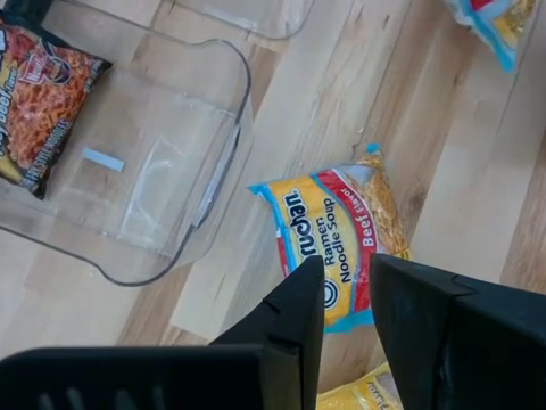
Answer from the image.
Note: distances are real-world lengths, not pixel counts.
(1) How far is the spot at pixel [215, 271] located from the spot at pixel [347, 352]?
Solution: 0.136 metres
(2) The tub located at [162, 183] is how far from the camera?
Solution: 0.350 metres
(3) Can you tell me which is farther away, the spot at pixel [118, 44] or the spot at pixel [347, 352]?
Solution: the spot at pixel [118, 44]
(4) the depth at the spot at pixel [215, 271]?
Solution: 0.335 metres
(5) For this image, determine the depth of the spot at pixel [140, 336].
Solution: 0.332 metres
